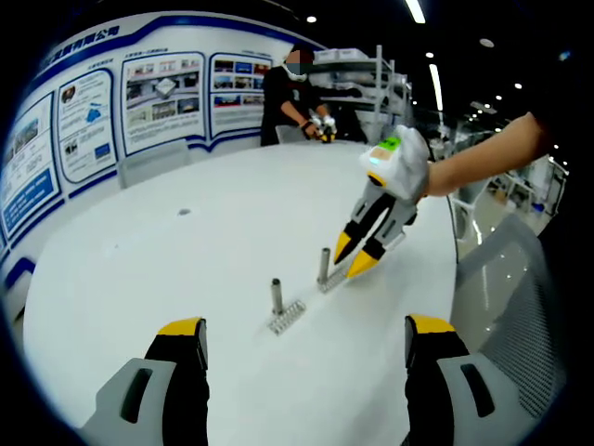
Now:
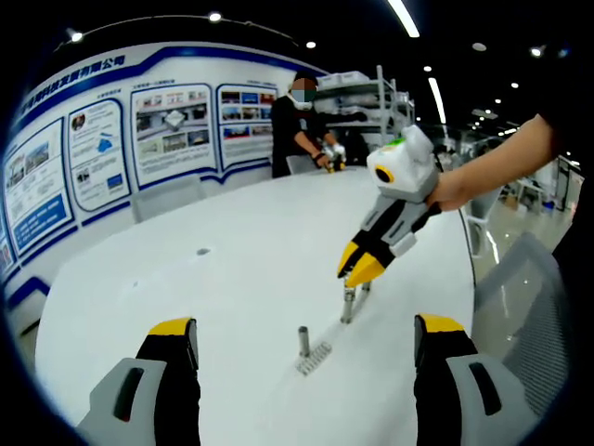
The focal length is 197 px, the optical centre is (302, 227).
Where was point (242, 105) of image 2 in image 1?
[235, 74]
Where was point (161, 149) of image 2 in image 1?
[150, 116]
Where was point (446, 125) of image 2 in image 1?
[443, 113]
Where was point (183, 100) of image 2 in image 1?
[175, 68]
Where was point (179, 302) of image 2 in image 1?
[159, 262]
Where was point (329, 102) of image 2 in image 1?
[324, 76]
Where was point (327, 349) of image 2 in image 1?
[300, 308]
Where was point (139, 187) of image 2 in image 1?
[126, 155]
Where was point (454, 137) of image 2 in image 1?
[449, 126]
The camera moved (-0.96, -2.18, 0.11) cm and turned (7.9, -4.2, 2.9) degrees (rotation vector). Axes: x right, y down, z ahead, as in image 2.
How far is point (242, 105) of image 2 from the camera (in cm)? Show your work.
Match in image 1: (235, 74)
Lens distortion: too large to triangulate
Depth: about 204.3 cm
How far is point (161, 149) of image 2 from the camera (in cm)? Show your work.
Match in image 1: (150, 116)
Lens distortion: too large to triangulate
Depth: about 152.3 cm
